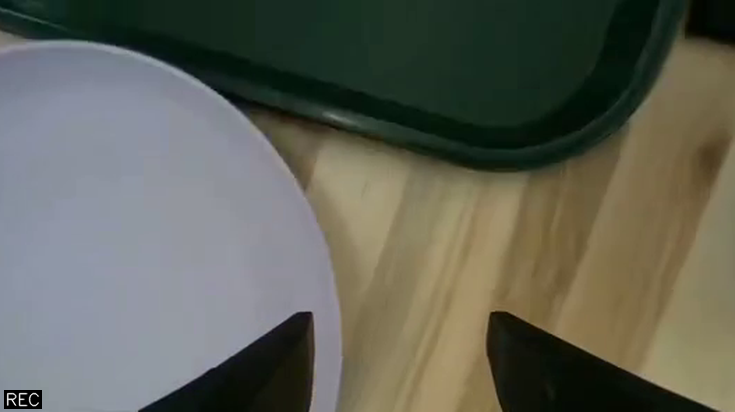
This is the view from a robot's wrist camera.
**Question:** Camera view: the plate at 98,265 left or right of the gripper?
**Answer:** Left

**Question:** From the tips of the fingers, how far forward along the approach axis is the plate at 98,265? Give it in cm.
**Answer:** About 9.7 cm

